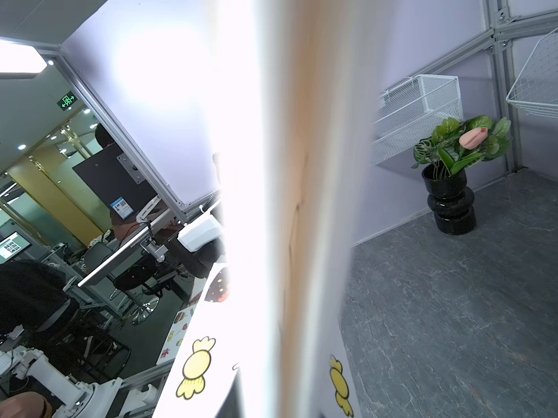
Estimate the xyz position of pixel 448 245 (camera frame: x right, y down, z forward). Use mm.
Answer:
(460, 91, 669)

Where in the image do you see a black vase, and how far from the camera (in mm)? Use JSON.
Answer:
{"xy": [450, 202], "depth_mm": 638}

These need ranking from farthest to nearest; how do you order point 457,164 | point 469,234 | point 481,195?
point 481,195 > point 469,234 > point 457,164

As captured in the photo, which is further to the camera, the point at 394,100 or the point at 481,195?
the point at 481,195

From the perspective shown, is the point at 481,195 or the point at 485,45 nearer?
the point at 485,45

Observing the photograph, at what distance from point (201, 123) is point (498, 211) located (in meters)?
0.866

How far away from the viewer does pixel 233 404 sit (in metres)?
0.059

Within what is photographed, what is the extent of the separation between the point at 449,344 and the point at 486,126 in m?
0.428

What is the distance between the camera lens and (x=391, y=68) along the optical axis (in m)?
0.646

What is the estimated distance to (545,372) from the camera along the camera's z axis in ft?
1.363

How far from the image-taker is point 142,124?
68.7cm

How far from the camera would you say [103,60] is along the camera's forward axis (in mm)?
604

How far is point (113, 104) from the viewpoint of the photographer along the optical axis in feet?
2.154

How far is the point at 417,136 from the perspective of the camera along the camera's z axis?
57.3cm

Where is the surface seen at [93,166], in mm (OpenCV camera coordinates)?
(-631, -135, 760)

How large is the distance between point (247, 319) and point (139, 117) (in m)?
0.785

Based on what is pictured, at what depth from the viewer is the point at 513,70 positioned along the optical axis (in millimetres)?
628

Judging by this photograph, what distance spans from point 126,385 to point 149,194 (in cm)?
66.0
